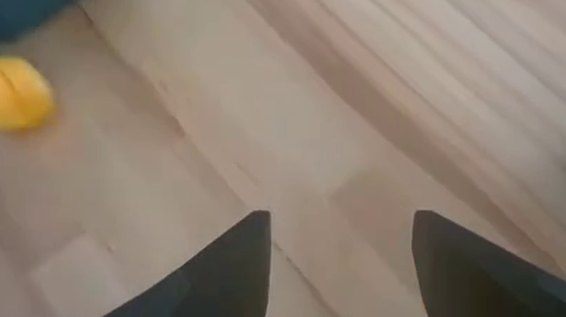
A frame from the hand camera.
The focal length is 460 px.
closer: the spot at [363, 279] or the spot at [309, 56] = spot at [363, 279]
the spot at [100, 191] camera range (inches) = 13
the spot at [238, 314] vs the spot at [549, 260] nearer camera = spot at [238, 314]
the spot at [325, 240] depth estimate (inches) = 12
the spot at [58, 223] distance from viewpoint (inches) = 12
real distance the spot at [363, 279] to the spot at [58, 223] (inches) = 8
